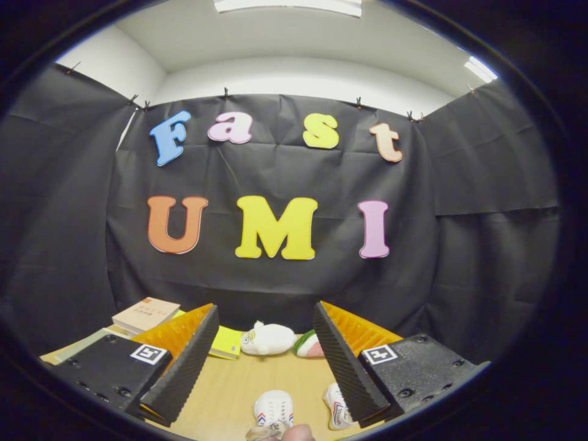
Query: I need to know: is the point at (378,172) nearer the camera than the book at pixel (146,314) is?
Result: No
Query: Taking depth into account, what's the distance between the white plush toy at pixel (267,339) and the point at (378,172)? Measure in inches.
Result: ~37.6 in
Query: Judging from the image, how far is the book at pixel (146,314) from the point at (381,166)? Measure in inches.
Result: ~49.6 in
